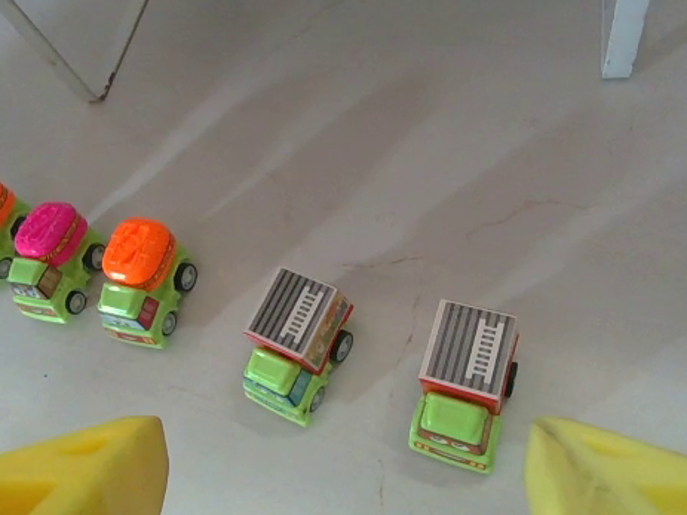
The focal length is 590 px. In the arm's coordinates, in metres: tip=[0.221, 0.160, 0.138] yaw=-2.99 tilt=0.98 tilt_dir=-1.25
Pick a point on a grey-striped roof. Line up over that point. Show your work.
Grey-striped roof: pixel (297, 303)
Going straight down, the gripper lands at: (432, 501)
Gap right in the picture ≈ -0.040 m
Gap up in the picture ≈ 0.064 m
Picture right, in the arm's axes = (cos(yaw), sin(yaw)) = (cos(-2.99), sin(-2.99)) = (-0.989, -0.151)
Picture up, in the arm's axes = (-sin(yaw), cos(yaw)) = (0.151, -0.989)
Move = gap right · picture right + gap up · picture up = -0.040 · (-0.989, -0.151) + 0.064 · (0.151, -0.989) = (0.049, -0.057) m
Target = tip + move = (0.221, 0.160) + (0.049, -0.057) = (0.270, 0.103) m
Length of the move = √(0.049² + (-0.057)²) = 0.075 m
Lined up before the move (within 0.02 m)? 0.075 ≥ 0.02, so no
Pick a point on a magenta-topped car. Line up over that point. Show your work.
Magenta-topped car: pixel (60, 248)
Going straight down, the gripper lands at: (432, 501)
Gap right in the picture ≈ -0.157 m
Gap up in the picture ≈ 0.103 m
Picture right, in the arm's axes = (cos(yaw), sin(yaw)) = (cos(-2.99), sin(-2.99)) = (-0.989, -0.151)
Picture up, in the arm's axes = (-sin(yaw), cos(yaw)) = (0.151, -0.989)
Move = gap right · picture right + gap up · picture up = -0.157 · (-0.989, -0.151) + 0.103 · (0.151, -0.989) = (0.171, -0.078) m
Target = tip + move = (0.221, 0.160) + (0.171, -0.078) = (0.392, 0.082) m
Length of the move = √(0.171² + (-0.078)²) = 0.188 m
Lined up before the move (within 0.02 m)? 0.188 ≥ 0.02, so no
